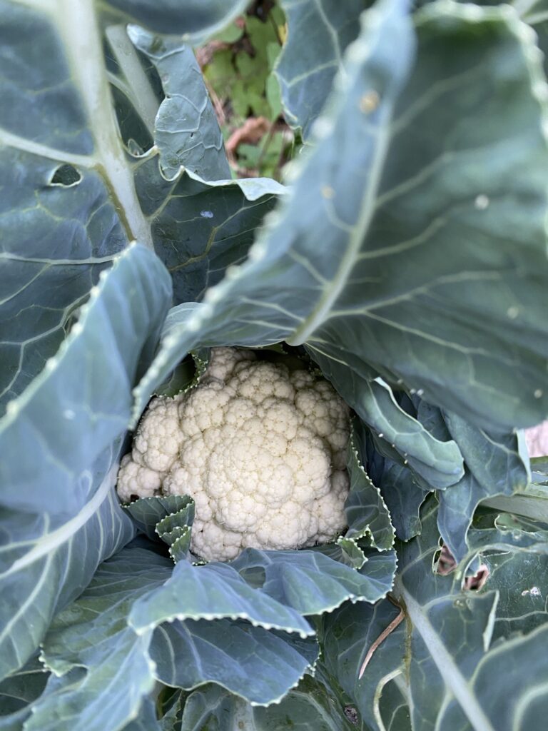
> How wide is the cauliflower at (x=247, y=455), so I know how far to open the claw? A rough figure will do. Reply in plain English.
About 153 millimetres, judging by the image.
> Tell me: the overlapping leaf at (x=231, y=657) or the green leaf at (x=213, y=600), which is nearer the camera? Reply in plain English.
Going with the green leaf.
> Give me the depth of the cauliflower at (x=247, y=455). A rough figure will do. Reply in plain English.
The camera is 681 millimetres from the cauliflower at (x=247, y=455).
